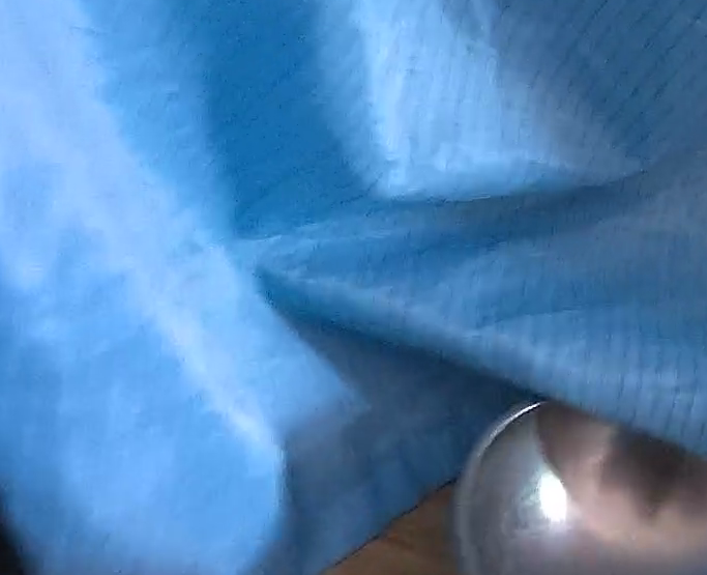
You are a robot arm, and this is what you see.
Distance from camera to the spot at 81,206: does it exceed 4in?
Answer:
Yes.
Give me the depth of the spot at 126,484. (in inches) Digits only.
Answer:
6.0
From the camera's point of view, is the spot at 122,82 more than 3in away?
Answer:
Yes.
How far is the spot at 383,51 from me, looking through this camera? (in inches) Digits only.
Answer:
7.1
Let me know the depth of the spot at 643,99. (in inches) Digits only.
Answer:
8.2
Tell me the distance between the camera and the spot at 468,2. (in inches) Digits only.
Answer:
7.5
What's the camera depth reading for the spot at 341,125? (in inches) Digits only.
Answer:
7.3
